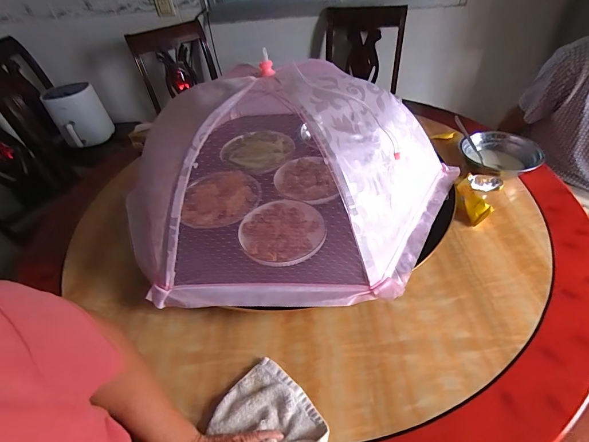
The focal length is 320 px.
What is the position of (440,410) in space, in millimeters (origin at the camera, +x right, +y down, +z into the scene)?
(205, 267, 456)

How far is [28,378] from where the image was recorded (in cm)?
19.4

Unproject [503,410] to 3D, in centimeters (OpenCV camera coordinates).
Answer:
(29.0, 26.2, 44.9)

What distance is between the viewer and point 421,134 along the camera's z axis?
2.370 feet

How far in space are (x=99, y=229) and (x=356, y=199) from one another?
631 mm

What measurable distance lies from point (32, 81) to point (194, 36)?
87.7cm

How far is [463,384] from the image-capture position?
0.479 meters

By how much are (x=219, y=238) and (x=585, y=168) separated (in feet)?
3.373

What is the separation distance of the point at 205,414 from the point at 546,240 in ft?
2.325

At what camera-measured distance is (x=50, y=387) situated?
212mm

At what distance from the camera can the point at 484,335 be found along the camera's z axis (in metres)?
0.528

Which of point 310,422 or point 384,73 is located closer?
point 310,422

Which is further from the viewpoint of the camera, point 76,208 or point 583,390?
point 76,208

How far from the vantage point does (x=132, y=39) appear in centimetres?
153.6

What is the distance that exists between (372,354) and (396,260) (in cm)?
16.7

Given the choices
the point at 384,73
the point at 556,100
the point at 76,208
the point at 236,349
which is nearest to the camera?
the point at 236,349

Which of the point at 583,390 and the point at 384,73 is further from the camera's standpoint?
the point at 384,73

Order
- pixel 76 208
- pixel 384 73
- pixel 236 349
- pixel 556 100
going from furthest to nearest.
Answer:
pixel 384 73 > pixel 76 208 > pixel 556 100 > pixel 236 349

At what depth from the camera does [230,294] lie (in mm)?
570

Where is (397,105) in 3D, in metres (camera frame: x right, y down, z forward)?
(0.210, -0.235, 0.661)

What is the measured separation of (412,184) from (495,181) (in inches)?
10.63

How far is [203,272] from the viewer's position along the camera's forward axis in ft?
1.926

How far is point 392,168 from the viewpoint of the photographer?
2.012 feet
